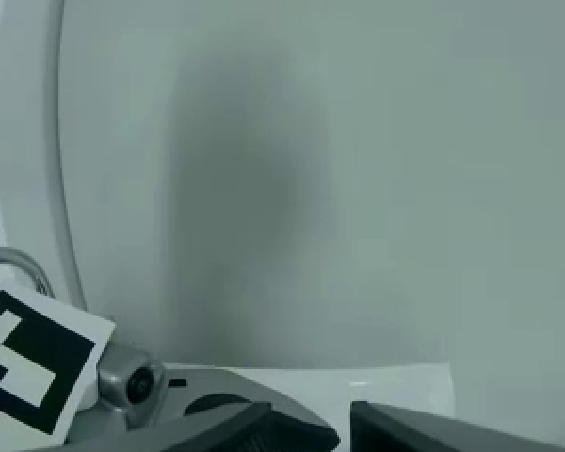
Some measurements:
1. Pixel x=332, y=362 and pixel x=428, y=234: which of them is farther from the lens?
pixel x=332, y=362
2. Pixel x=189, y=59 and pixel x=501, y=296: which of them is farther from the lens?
pixel x=189, y=59
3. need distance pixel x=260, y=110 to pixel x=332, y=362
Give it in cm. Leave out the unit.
43.1
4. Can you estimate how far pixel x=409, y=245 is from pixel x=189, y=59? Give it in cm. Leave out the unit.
47.3
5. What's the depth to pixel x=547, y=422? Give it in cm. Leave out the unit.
34.8
